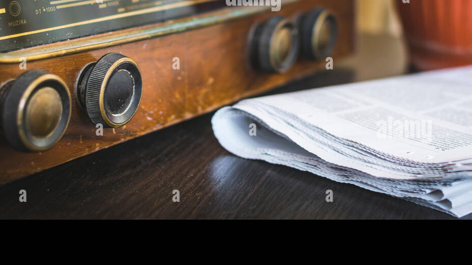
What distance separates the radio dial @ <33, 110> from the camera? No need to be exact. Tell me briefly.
Relative to the camera, the radio dial @ <33, 110> sits at a depth of 18 in.
